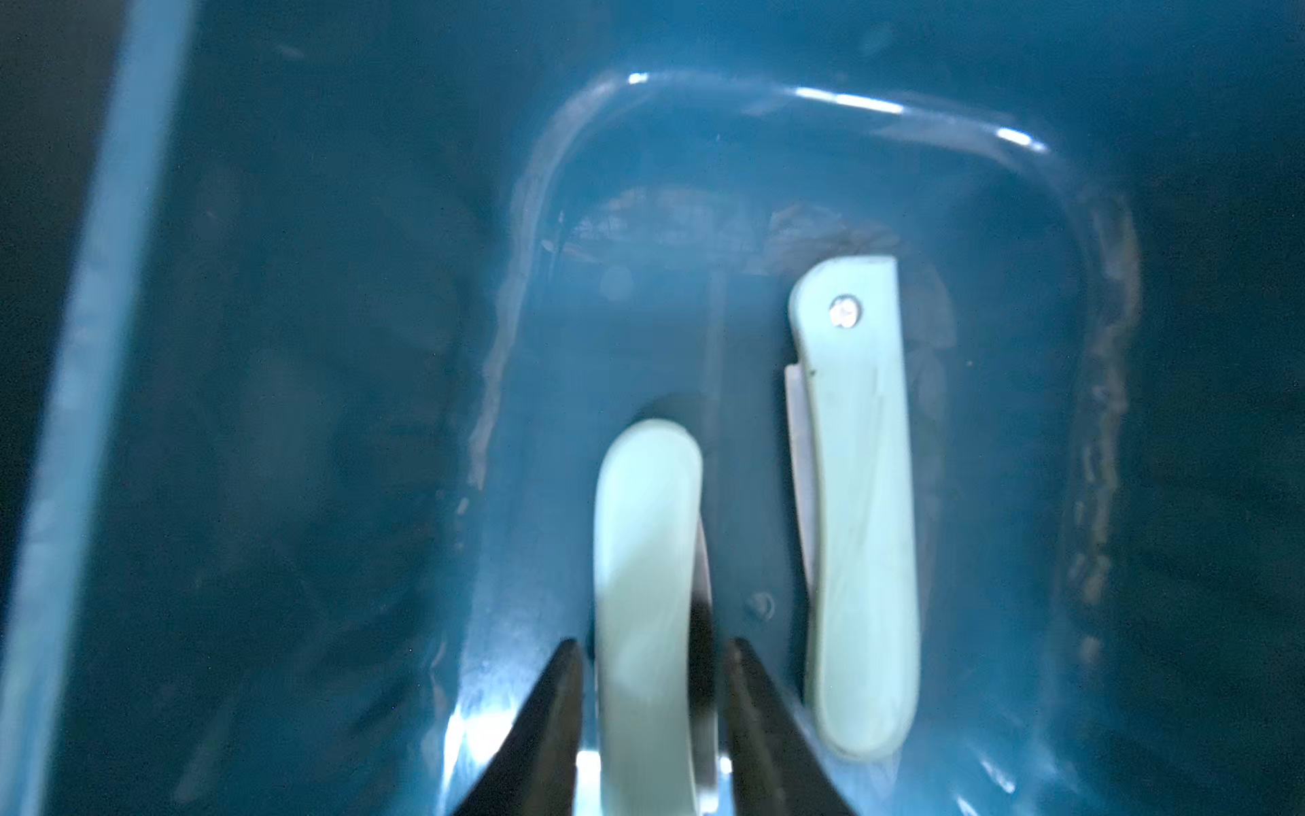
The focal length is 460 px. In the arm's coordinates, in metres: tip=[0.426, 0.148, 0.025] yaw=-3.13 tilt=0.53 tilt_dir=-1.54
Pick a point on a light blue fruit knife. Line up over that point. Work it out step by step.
Light blue fruit knife: pixel (646, 551)
Where the gripper would land: (651, 668)
Offset right in the image ≈ -0.002 m
Offset up in the image ≈ 0.023 m
Image right, in the arm's axes = (cos(yaw), sin(yaw)) = (cos(-3.13), sin(-3.13)) = (-1.000, -0.012)
Image up, in the arm's axes = (-sin(yaw), cos(yaw)) = (0.012, -1.000)
Move = offset right · image right + offset up · image up = -0.002 · (-1.000, -0.012) + 0.023 · (0.012, -1.000) = (0.002, -0.023) m
Goal = tip + move = (0.426, 0.148) + (0.002, -0.023) = (0.428, 0.125) m
Length of the move = √(0.002² + (-0.023)²) = 0.023 m
Lined up before the move (within 0.02 m)? 0.023 ≥ 0.02, so no
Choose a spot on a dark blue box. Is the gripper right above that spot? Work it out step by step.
Dark blue box: pixel (283, 354)
Where the gripper would land: (651, 668)
Offset right in the image ≈ -0.046 m
Offset up in the image ≈ 0.054 m
Image right, in the arm's axes = (cos(yaw), sin(yaw)) = (cos(-3.13), sin(-3.13)) = (-1.000, -0.012)
Image up, in the arm's axes = (-sin(yaw), cos(yaw)) = (0.012, -1.000)
Move = offset right · image right + offset up · image up = -0.046 · (-1.000, -0.012) + 0.054 · (0.012, -1.000) = (0.047, -0.053) m
Goal = tip + move = (0.426, 0.148) + (0.047, -0.053) = (0.473, 0.095) m
Length of the move = √(0.047² + (-0.053)²) = 0.071 m
Lined up (within 0.02 m)? 0.071 ≥ 0.02, so no
